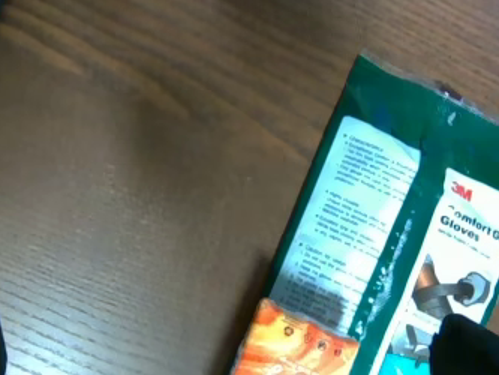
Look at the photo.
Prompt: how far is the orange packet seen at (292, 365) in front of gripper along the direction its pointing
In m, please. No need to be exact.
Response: 0.10

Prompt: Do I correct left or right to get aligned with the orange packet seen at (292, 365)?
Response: right

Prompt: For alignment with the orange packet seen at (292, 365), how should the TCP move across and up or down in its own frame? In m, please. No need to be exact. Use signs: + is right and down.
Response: 0.04, 0.11

